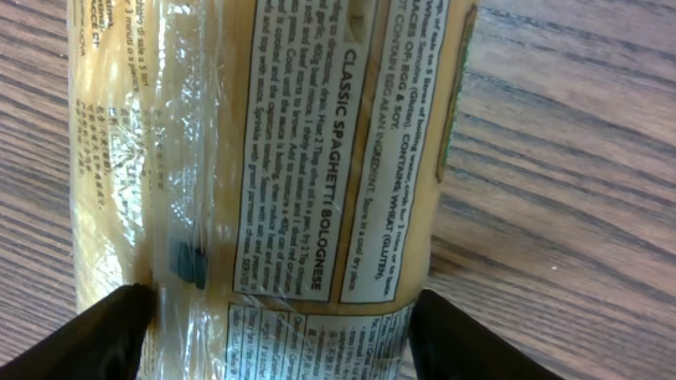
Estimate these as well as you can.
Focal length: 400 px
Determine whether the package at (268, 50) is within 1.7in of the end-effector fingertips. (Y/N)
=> N.
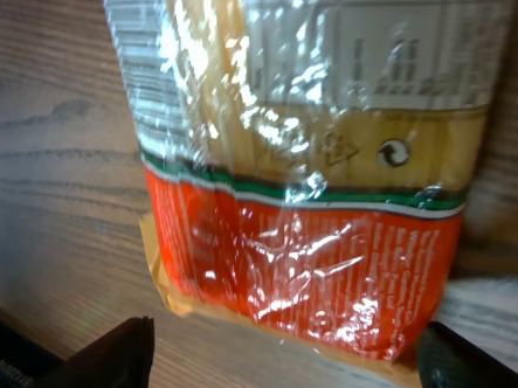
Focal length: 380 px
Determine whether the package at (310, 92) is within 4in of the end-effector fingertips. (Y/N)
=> Y.
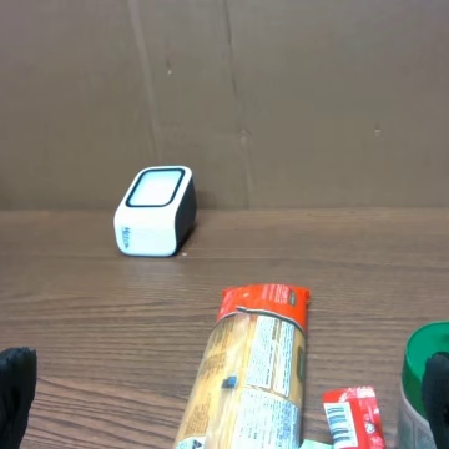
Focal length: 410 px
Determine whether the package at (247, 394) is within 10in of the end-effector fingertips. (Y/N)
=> Y.
